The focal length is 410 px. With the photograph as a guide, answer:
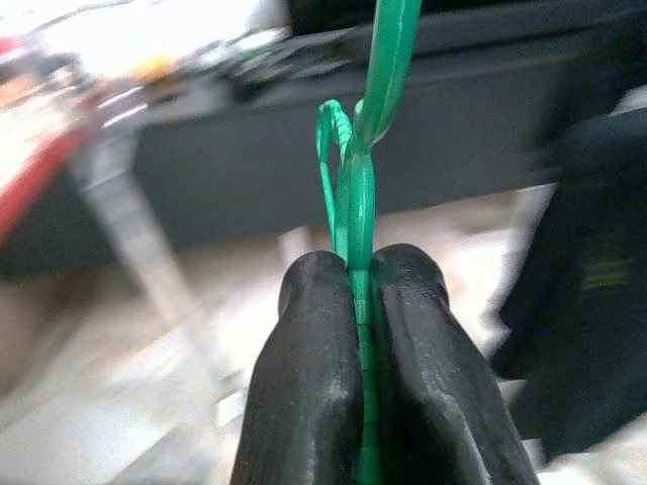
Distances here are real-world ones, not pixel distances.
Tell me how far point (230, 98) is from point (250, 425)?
84.7 cm

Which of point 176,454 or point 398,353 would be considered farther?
point 176,454

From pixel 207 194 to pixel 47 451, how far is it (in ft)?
2.08

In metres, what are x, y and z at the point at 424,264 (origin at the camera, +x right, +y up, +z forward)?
(0.020, -0.005, 0.085)

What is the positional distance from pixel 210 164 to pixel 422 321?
866 millimetres

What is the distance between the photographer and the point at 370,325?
0.262 feet

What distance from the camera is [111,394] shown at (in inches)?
37.00

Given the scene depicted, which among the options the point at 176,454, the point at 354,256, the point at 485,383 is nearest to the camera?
the point at 485,383

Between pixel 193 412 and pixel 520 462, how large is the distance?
3.150ft

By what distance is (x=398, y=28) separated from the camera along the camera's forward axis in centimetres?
6.5

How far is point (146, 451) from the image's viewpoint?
0.84 m

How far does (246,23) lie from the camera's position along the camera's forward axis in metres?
1.02

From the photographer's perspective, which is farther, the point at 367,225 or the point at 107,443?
the point at 107,443

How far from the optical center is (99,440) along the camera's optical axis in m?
0.86

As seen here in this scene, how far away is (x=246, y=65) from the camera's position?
0.90 m

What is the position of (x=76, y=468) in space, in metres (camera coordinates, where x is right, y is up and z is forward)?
(-0.512, -0.463, 0.827)

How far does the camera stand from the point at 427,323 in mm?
65

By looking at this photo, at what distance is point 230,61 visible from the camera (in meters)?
0.98

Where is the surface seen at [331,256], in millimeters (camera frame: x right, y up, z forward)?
(0, -3, 86)

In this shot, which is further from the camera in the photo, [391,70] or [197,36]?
[197,36]

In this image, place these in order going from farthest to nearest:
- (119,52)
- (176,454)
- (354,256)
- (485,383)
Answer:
(119,52) → (176,454) → (354,256) → (485,383)

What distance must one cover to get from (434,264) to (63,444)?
106.3 cm
